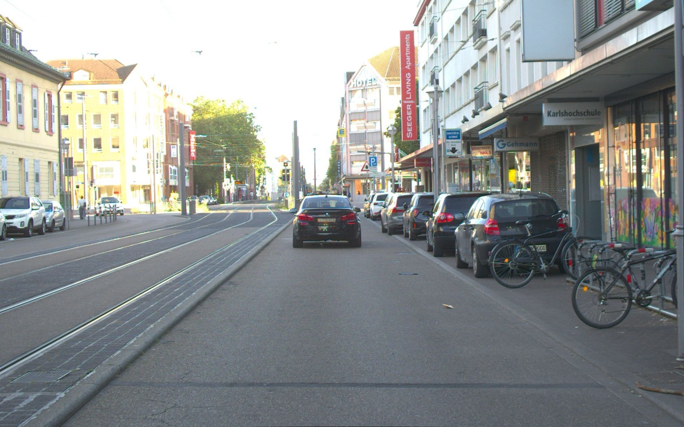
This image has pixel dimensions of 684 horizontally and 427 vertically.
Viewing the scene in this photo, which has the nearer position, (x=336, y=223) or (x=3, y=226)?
(x=336, y=223)

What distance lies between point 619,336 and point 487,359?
7.05ft

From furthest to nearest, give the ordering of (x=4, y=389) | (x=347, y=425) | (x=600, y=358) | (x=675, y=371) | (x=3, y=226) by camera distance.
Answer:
(x=3, y=226)
(x=600, y=358)
(x=675, y=371)
(x=4, y=389)
(x=347, y=425)

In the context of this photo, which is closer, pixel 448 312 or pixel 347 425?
pixel 347 425

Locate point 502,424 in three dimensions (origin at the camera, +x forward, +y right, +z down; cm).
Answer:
(818, 109, 144)

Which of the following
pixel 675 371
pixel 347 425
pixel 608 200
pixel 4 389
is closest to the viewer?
pixel 347 425

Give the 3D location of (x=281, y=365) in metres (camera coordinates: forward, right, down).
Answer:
(10.99, -0.52, 1.40)

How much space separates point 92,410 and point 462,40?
184ft

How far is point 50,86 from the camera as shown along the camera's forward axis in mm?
70528

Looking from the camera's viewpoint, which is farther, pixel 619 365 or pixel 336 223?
pixel 336 223

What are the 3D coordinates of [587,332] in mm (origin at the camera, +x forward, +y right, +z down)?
(13223, 2688, 1331)

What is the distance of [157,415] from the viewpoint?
8.57 m

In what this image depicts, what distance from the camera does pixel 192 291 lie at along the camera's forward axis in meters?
18.5

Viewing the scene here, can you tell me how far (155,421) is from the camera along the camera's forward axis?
8.30 metres

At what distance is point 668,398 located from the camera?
8.91 meters

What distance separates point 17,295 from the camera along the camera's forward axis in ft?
60.2

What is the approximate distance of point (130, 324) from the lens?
13.9 meters

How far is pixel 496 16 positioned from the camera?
5083cm

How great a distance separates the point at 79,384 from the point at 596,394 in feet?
13.1

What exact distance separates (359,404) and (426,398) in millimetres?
599

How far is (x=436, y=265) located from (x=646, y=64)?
7449mm

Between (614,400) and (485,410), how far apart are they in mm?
1089

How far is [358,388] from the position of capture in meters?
9.71
